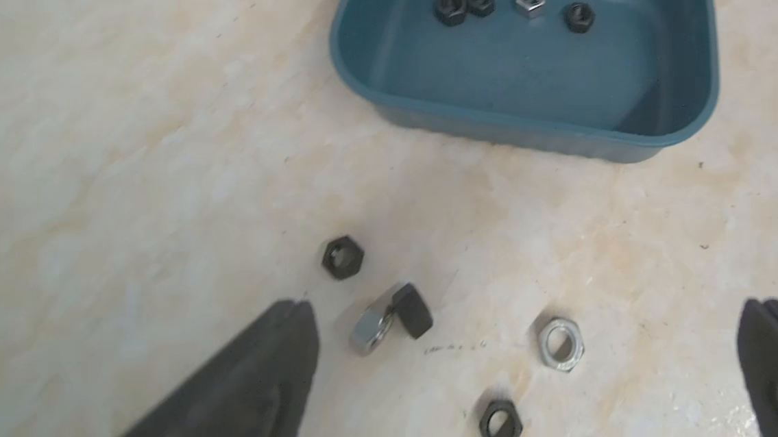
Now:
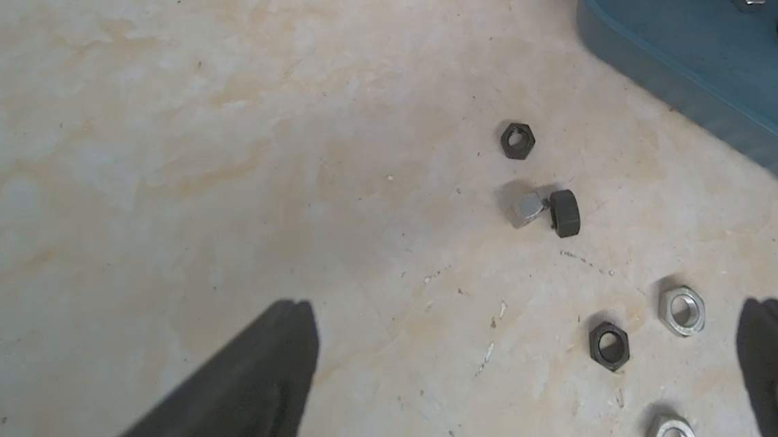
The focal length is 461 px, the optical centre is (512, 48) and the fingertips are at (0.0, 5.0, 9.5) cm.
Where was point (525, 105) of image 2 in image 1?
[343, 213]
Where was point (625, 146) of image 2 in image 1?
[459, 203]
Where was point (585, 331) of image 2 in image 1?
[474, 424]
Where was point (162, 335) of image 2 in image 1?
out of view
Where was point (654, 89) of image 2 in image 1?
[468, 134]
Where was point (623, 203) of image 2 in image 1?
[474, 263]
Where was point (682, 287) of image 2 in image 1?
[552, 320]
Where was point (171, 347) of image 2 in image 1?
out of view
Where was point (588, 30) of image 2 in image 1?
[381, 109]
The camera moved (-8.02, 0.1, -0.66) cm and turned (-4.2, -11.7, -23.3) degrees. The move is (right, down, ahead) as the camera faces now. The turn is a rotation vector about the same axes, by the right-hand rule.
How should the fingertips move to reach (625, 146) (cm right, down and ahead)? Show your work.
Same point in image 1: (459, 203)
Lens distortion: small
With the camera's turn undone = (459, 203) rotated by (4.2, 11.7, 23.3) degrees = (503, 151)
Disparity in x = 503 − 625 = -122 px
Pixels from centre = 503 − 512 = -9 px
Depth = (focal length × move right − pixels from centre × move ahead) / disparity = (461 × (-8.02) − (-9) × (-0.66)) / (-122) = (-3697.22 − 5.94) / (-122) = -3703.16 / (-122) = 30.4 cm
Right of the camera ≈ 7.4 cm
Down from the camera ≈ 6.0 cm
Offset = (right, down, depth) − fingertips = (7.4, 6.0, 30.4) − (0.0, 5.0, 9.5) = (7.4, 1.0, 20.9) cm
Between the fingers? no
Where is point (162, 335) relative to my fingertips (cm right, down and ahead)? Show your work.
Same point in image 1: out of view, so can't triangulate
Estimated depth ≈ 25.0 cm
Right of the camera ≈ -19.1 cm
Down from the camera ≈ 14.6 cm
Offset = (right, down, depth) − fingertips = (-19.1, 14.6, 25.0) − (0.0, 5.0, 9.5) = (-19.1, 9.6, 15.5) cm
Between the fingers? no
